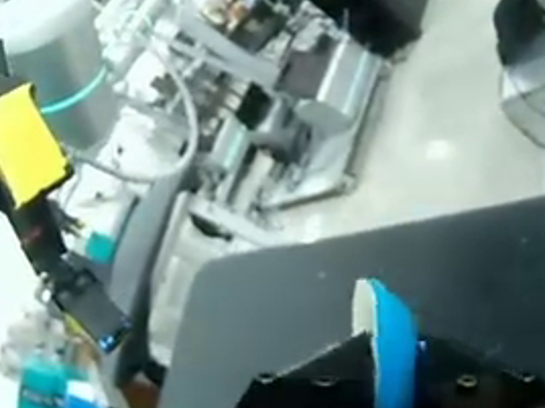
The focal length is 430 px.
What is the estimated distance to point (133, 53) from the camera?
1.747 metres

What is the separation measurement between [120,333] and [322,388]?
134mm

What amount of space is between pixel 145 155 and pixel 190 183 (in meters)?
3.784

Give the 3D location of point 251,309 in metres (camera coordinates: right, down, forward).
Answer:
(-0.026, 0.110, 0.447)

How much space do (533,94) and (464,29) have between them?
42.49 inches

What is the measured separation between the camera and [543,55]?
761mm

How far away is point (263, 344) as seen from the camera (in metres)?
0.391

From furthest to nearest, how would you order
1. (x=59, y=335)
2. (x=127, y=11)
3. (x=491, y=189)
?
(x=59, y=335), (x=127, y=11), (x=491, y=189)

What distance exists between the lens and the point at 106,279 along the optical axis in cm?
204.8

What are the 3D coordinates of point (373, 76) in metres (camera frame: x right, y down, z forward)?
(0.483, -0.642, 2.038)

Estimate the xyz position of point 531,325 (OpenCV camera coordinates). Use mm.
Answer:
(117, 60, 168)

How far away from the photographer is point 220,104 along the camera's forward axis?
4028 mm

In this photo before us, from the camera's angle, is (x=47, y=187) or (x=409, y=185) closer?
(x=47, y=187)

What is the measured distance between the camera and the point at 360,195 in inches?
69.62

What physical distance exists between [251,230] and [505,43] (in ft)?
3.121

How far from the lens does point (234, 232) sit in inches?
53.93

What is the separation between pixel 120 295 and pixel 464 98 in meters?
1.432

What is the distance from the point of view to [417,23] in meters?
1.998

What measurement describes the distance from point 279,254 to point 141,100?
11.794ft

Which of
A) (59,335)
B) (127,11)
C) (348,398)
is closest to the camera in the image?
(348,398)

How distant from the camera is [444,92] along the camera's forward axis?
1.583m

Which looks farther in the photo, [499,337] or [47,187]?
[499,337]

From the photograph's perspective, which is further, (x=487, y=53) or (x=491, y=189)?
(x=487, y=53)
